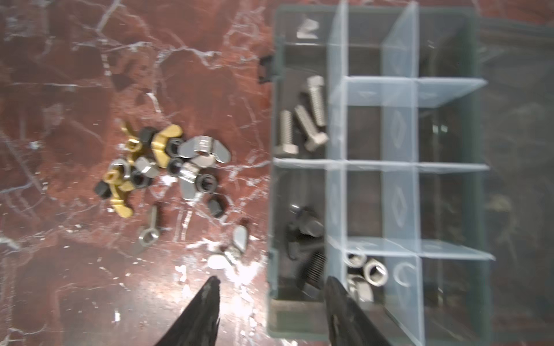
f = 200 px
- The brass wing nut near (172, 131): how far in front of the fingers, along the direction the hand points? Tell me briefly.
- Roughly 163 millimeters ahead of the tips.
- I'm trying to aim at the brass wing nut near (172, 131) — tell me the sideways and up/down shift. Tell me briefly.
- Just 120 millimeters left and 27 millimeters up.
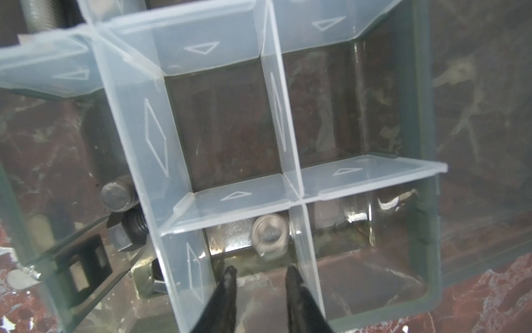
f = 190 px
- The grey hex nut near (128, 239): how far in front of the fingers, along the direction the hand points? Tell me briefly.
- Roughly 17 millimeters ahead of the tips.
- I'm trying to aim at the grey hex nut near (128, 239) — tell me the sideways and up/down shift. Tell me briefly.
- Just 78 millimeters left and 4 millimeters up.
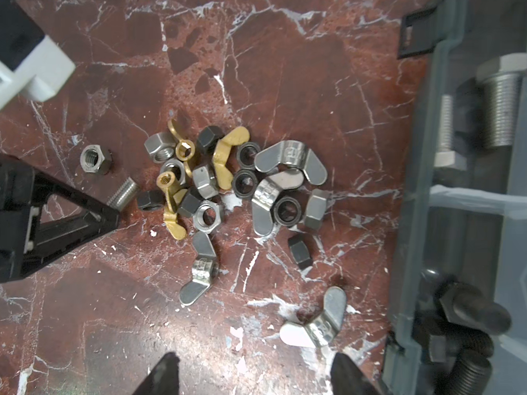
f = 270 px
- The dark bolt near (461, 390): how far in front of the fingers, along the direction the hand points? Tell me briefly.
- Roughly 32 millimeters ahead of the tips.
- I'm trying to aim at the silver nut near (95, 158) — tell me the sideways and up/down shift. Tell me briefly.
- Just 152 millimeters left and 19 millimeters up.
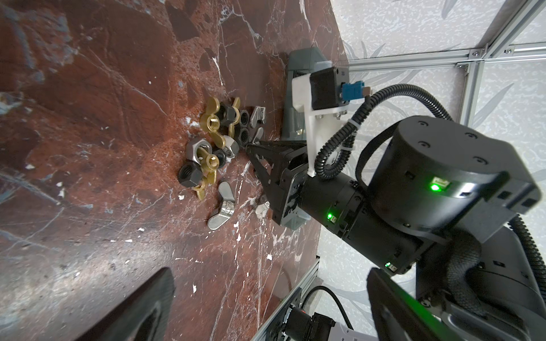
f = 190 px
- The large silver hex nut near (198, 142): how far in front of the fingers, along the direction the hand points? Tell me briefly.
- Roughly 115 millimeters ahead of the tips.
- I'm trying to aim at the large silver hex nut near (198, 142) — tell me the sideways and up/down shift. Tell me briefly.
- Just 71 millimeters left and 26 millimeters up.
